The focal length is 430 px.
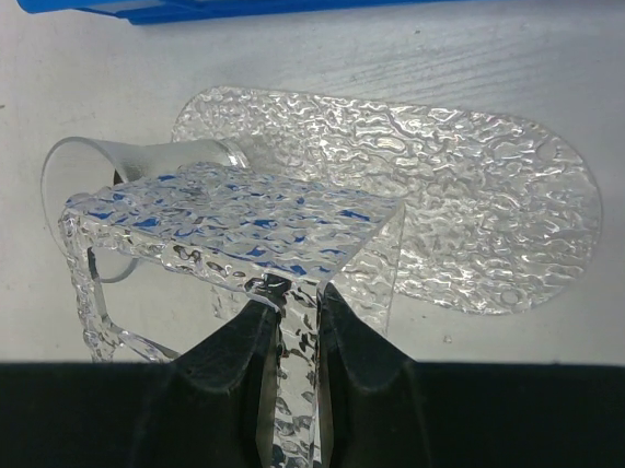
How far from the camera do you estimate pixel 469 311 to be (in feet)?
0.868

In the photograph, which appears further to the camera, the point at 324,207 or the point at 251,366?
the point at 324,207

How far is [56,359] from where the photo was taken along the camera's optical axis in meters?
0.527

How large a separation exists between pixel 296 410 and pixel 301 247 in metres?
0.050

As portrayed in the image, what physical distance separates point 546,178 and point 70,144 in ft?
0.835

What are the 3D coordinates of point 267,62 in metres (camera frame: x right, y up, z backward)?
(-0.030, 0.113, -0.285)

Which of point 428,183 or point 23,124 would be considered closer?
point 428,183

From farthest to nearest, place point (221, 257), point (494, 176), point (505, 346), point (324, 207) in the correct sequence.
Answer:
point (505, 346), point (494, 176), point (324, 207), point (221, 257)

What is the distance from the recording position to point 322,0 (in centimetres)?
24.3

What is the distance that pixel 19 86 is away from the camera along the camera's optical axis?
41.8 centimetres

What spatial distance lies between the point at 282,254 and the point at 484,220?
0.517ft

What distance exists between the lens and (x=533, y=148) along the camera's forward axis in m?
0.226

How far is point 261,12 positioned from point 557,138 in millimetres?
190

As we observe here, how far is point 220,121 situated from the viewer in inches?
12.39

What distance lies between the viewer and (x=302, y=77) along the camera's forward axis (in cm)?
27.7

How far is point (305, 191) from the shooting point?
7.57 inches

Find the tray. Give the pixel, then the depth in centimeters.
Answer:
(483, 196), 24.4 centimeters

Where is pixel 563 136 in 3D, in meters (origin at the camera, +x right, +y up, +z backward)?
(0.127, 0.050, -0.218)
